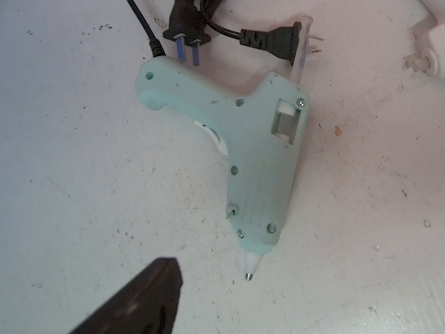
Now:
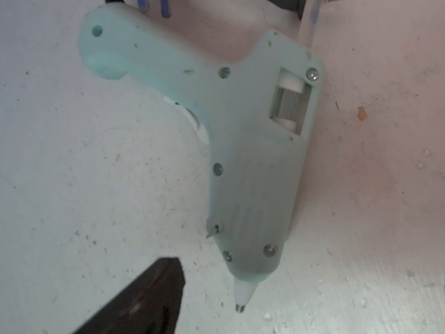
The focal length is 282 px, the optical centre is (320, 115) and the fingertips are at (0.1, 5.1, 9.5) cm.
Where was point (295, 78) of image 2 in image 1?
[289, 105]
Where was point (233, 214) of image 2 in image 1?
[245, 202]
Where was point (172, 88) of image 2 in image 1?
[202, 114]
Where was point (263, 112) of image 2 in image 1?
[266, 129]
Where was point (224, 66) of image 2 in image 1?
[239, 98]
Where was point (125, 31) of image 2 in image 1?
[170, 75]
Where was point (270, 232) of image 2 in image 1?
[271, 215]
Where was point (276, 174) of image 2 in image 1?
[275, 172]
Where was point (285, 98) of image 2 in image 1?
[282, 120]
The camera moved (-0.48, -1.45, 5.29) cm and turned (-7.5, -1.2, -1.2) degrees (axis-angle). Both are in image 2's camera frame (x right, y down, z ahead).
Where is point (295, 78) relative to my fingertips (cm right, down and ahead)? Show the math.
Same point in image 1: (289, 105)
Lens distortion: small, but non-square pixels can throw off triangulation
Estimated depth ≈ 12.4 cm
Right of the camera = (x - centre x) · depth / focal length = (295 - 320) · 12.4 / 282 = -1.1 cm
Down from the camera = (y - centre y) · depth / focal length = (78 - 115) · 12.4 / 282 = -1.6 cm
Offset = (right, down, depth) - fingertips = (-1.1, -1.6, 12.4) - (0.1, 5.1, 9.5) = (-1.2, -6.7, 2.9) cm
Between the fingers? no
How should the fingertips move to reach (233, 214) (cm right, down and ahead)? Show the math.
Same point in image 1: (245, 202)
Lens distortion: small
Without the rotation = (245, 202) rotated by (7.5, 1.2, 1.2) degrees = (252, 161)
Disparity in y = 161 - 214 = -53 px
Pixels from centre = 161 - 115 = 46 px
Depth = (focal length · move down - pixels from centre · move ahead) / disparity = (282 · (-1.45) - 46 · 5.29) / (-53) = (-408.9 - 243.34) / (-53) = -652.24 / (-53) = 12.3 cm
Right of the camera ≈ -3.8 cm
Down from the camera ≈ 4.0 cm
Offset = (right, down, depth) - fingertips = (-3.8, 4.0, 12.3) - (0.1, 5.1, 9.5) = (-3.9, -1.1, 2.8) cm
Between the fingers? no
